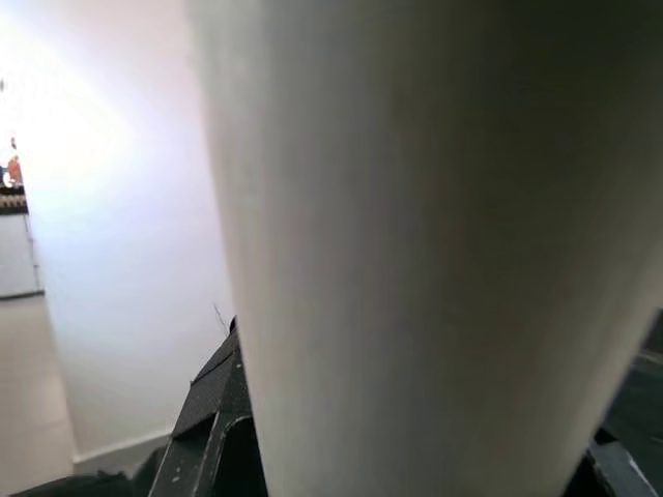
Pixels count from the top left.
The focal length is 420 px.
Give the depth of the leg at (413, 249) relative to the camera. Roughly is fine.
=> About 4 cm.
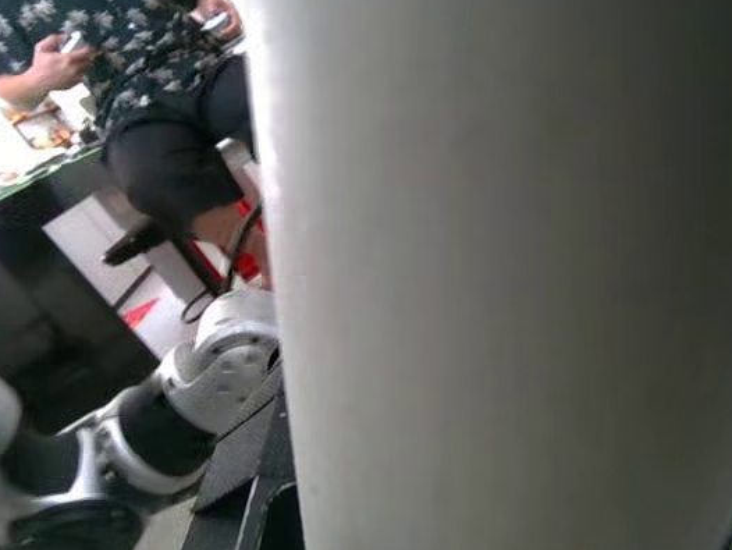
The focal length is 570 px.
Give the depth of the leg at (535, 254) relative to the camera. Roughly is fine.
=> About 4 cm.
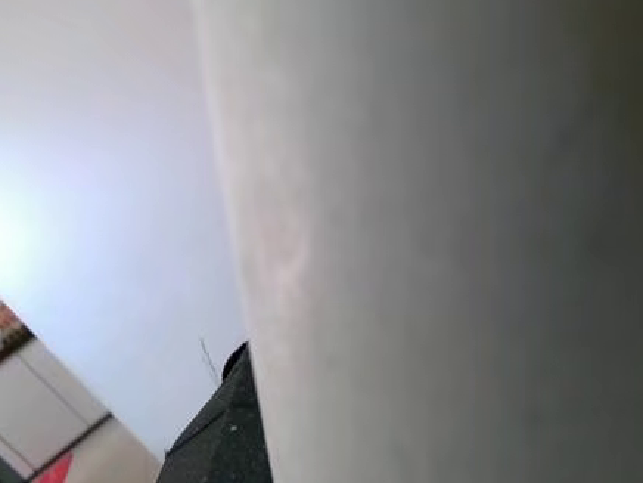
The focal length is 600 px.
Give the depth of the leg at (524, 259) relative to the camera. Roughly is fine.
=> About 4 cm.
